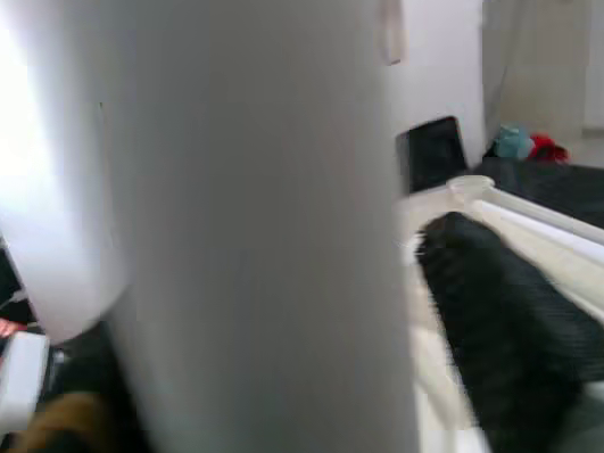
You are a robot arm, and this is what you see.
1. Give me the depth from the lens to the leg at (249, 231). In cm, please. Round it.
6 centimetres
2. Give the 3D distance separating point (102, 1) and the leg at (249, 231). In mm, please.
33 millimetres
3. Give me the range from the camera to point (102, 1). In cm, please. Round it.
5 centimetres
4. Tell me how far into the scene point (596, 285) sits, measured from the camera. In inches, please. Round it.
14 inches
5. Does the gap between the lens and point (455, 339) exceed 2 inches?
yes
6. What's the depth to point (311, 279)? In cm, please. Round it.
6 centimetres
